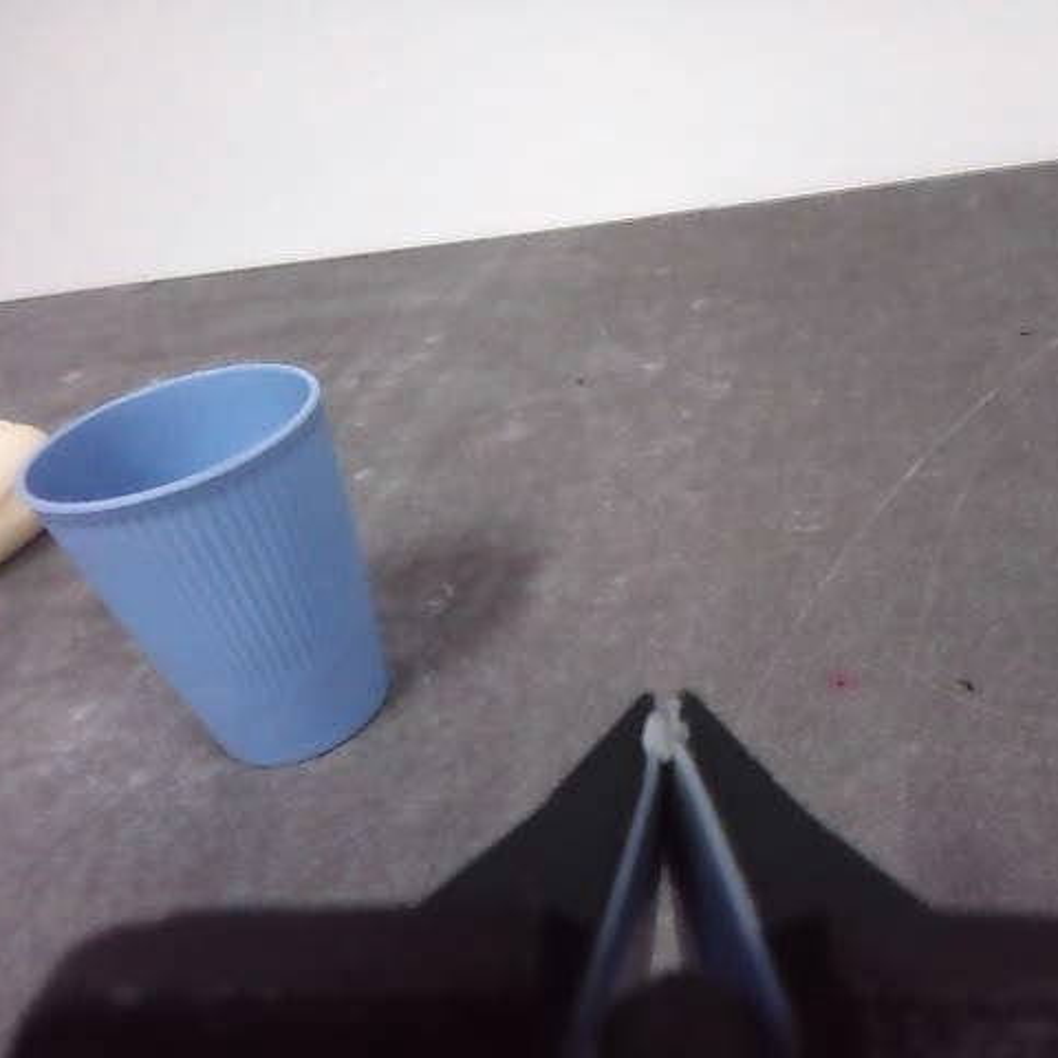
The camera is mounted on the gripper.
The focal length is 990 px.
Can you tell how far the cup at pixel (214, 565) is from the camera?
27.1 centimeters.

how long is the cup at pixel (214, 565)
12.3 centimeters.

